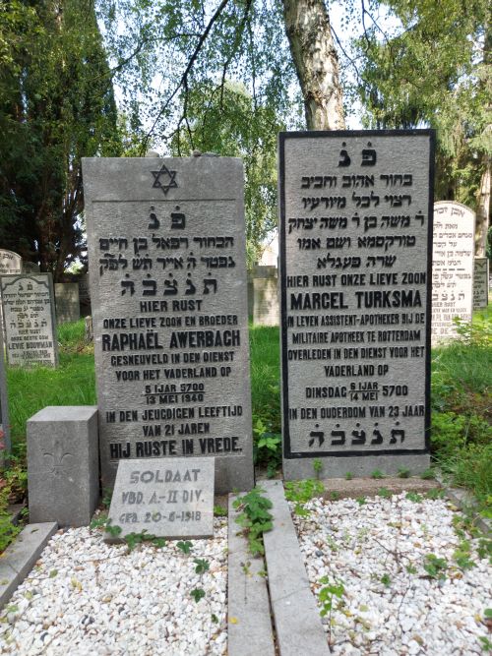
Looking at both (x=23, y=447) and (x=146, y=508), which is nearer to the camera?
(x=146, y=508)

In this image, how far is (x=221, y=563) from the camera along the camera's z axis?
2.67 meters

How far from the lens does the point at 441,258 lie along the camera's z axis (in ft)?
26.6

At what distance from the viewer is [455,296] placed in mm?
8203

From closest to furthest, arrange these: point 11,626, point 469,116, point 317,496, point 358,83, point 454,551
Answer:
point 11,626 < point 454,551 < point 317,496 < point 358,83 < point 469,116

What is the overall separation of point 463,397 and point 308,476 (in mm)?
1871

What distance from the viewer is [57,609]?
91.3 inches

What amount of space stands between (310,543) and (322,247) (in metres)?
1.96

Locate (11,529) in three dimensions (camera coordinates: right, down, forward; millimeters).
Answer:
(-1398, 1202, 2875)

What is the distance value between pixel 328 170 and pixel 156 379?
6.35 ft

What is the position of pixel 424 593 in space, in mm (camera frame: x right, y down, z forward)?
(852, 1268, 2303)

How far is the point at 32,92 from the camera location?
544 inches

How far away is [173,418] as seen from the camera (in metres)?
3.53

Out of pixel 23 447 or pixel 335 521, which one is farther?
pixel 23 447

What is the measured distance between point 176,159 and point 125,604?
107 inches

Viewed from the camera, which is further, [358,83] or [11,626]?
[358,83]

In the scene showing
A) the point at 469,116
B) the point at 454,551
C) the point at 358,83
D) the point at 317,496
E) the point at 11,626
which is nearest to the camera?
the point at 11,626

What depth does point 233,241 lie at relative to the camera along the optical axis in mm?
3414

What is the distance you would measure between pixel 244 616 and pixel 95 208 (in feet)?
8.61

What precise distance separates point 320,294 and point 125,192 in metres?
1.55

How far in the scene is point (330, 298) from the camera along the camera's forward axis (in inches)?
139

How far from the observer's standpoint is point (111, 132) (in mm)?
10359

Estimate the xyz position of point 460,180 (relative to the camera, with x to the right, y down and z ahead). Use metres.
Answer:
(8.12, -5.60, 18.31)
